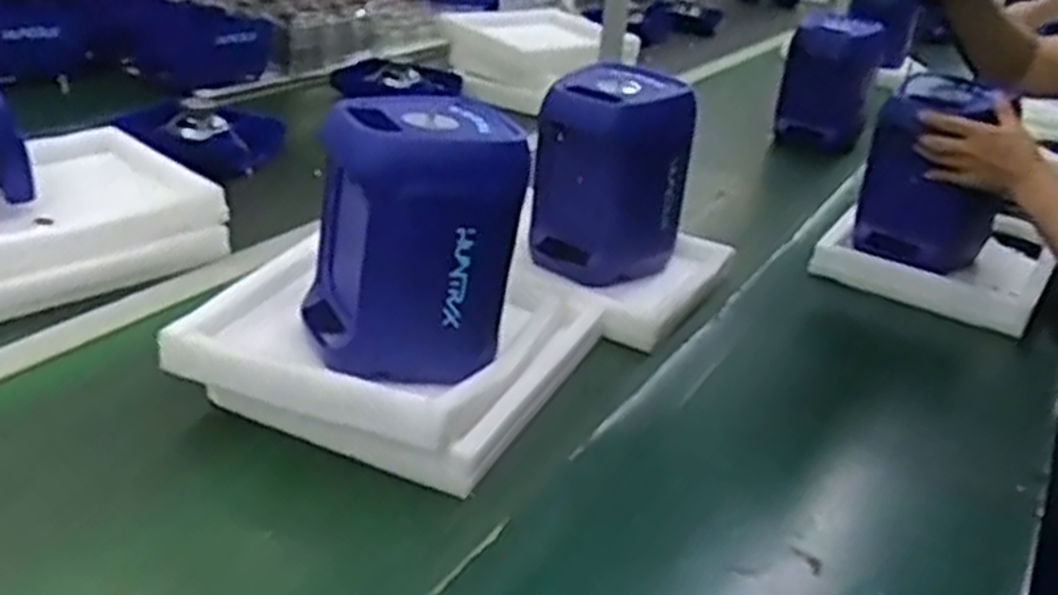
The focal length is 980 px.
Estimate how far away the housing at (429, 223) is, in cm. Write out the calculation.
Opposite edges: (415, 96), (415, 383)
Physical size: about 27.7 cm
Apparent size = 383 - 96 = 287 px
Distance from the camera = focal length * physical size / apparent size = 980 * 27.7 / 287 = 94.6 cm
